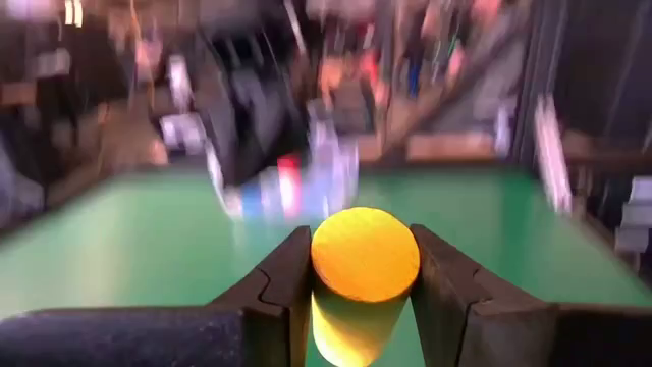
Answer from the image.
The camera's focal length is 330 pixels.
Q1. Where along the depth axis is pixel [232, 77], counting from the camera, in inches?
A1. 9.6 in

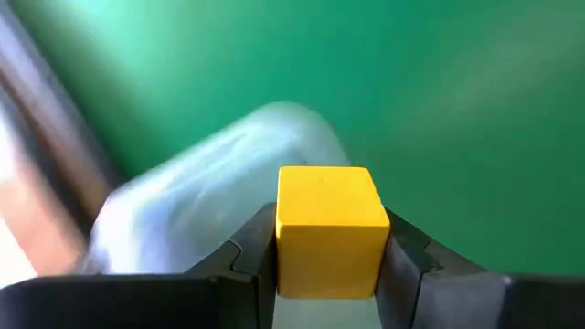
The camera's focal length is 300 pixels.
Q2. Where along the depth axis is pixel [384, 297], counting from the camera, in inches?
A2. 3.3 in

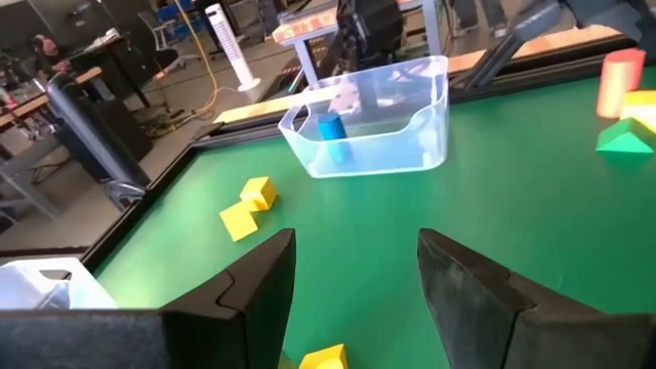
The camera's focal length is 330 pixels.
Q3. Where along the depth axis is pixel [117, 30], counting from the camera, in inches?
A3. 157.4 in

